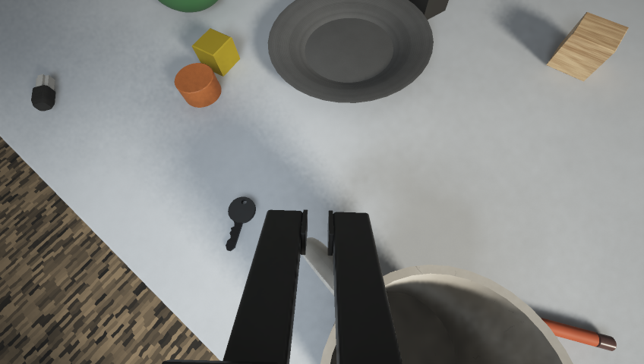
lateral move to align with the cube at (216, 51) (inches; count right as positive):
-3.6
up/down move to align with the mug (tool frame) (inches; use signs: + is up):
-2.9
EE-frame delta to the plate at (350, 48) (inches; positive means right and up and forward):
1.1, 1.7, 8.4
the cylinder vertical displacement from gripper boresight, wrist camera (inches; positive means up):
0.8
